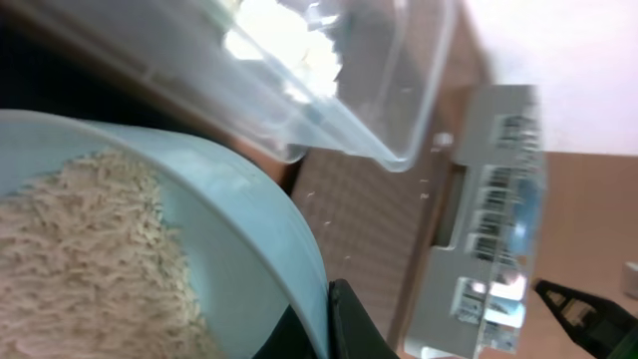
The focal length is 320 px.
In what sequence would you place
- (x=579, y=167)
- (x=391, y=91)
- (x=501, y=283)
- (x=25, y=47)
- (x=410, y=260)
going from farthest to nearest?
(x=579, y=167), (x=501, y=283), (x=410, y=260), (x=391, y=91), (x=25, y=47)

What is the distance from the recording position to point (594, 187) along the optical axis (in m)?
0.899

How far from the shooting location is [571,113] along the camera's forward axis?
0.761m

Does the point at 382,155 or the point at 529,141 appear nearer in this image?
the point at 382,155

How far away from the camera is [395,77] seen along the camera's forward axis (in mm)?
219

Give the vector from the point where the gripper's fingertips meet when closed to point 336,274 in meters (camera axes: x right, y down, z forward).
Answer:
(0.017, 0.064, 0.240)

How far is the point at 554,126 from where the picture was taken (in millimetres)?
838

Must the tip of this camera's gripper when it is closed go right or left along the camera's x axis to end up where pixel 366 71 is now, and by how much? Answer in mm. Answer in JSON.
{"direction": "right", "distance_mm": 34}

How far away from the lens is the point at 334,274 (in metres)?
0.332

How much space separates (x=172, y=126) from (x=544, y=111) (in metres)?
0.879

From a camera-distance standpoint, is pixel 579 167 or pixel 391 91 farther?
pixel 579 167

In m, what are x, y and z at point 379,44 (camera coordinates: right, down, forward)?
(0.042, -0.100, 0.236)

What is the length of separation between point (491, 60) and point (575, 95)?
0.699ft

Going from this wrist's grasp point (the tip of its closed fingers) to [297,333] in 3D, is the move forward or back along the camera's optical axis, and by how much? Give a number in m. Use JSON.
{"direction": "back", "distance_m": 0.033}

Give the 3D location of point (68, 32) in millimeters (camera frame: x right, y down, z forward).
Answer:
(-114, -67, 144)

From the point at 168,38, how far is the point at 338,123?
11.1cm

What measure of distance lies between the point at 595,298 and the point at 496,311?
0.370 metres

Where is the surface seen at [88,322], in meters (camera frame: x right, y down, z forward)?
(-0.075, 0.046, 0.103)

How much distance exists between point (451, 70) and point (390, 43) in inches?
13.19

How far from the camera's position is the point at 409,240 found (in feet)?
1.534

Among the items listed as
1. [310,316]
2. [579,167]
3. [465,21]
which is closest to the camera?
[310,316]

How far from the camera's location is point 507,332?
802mm

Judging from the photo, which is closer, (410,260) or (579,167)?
(410,260)

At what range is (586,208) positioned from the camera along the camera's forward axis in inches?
35.29

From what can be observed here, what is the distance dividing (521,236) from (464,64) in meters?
0.379

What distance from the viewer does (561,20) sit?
20.23 inches

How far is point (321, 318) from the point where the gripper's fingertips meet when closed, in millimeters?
26
